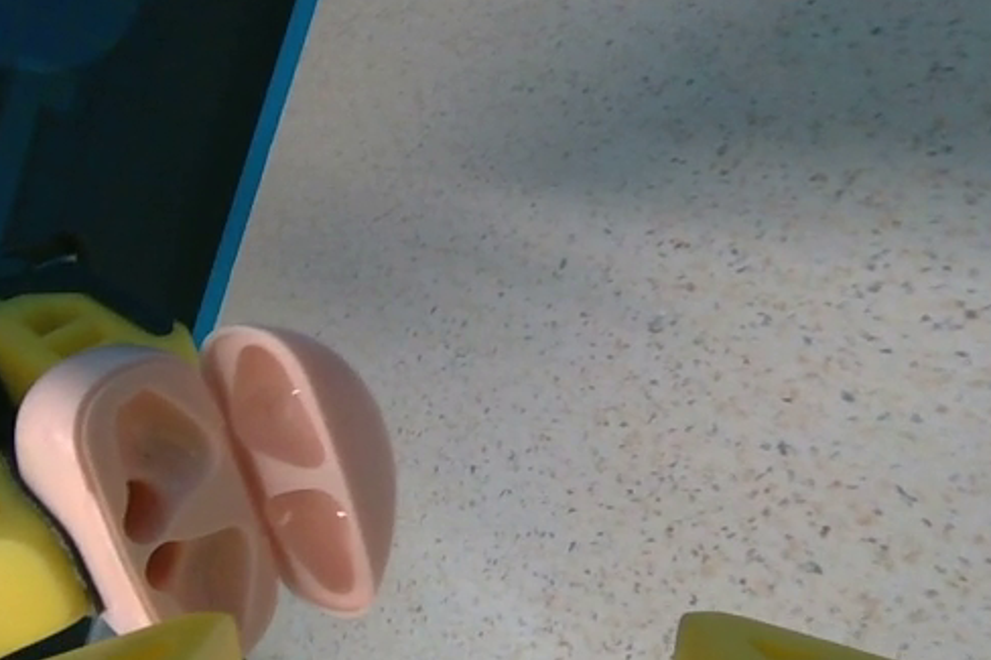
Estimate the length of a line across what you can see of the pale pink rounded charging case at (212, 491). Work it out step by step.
Physical size ≈ 4.7 cm
Edge pixels: (55, 517), (392, 463)
Apparent size = sqrt((392 - 55)^2 + (517 - 463)^2) = 341 px
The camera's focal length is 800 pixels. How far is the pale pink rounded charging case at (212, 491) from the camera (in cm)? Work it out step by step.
Distance = focal length * physical size / apparent size = 800 * 4.7 / 341 = 11.0 cm
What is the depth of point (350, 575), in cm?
11.8
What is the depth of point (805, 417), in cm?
25.5
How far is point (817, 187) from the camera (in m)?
0.27
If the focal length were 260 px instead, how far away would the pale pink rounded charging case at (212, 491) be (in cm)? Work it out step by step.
Distance = focal length * physical size / apparent size = 260 * 4.7 / 341 = 3.6 cm
